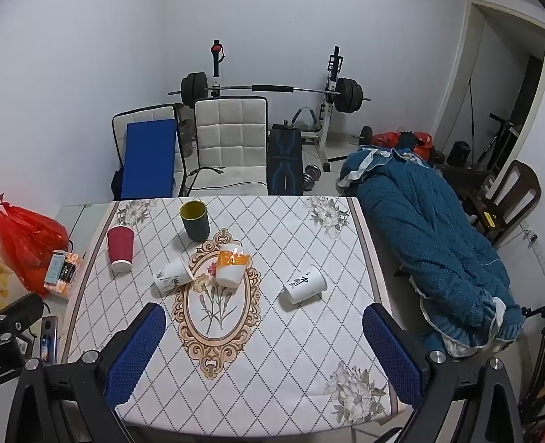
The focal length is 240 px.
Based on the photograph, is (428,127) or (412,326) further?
(428,127)

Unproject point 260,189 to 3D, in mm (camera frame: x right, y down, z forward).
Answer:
(-64, -167, 1267)

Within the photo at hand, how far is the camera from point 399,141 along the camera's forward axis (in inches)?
83.01

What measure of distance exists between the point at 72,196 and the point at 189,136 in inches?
59.84

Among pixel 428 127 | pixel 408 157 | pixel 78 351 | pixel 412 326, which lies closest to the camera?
pixel 78 351

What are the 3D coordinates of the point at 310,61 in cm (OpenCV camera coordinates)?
(36.0, -148.1, 184.8)

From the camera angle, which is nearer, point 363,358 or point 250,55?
point 363,358

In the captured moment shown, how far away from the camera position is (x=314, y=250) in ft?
2.201

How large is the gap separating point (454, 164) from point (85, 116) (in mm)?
3755

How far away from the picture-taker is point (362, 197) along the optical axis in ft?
5.439

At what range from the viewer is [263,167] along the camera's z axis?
55.18 inches

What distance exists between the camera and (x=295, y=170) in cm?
184.8

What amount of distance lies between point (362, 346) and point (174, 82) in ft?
7.859

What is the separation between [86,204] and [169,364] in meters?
0.716

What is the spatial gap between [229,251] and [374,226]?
127.6 centimetres

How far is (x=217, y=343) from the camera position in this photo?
0.481m

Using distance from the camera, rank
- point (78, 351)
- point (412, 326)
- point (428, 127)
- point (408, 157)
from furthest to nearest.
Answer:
point (428, 127) → point (408, 157) → point (412, 326) → point (78, 351)

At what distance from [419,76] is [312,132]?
143.2 cm

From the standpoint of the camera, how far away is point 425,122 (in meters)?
2.321

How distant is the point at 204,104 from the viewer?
1154 mm

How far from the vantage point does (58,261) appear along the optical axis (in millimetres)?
491

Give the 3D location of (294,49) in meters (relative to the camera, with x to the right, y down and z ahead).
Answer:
(0.207, -1.551, 1.754)

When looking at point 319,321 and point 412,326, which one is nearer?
point 319,321
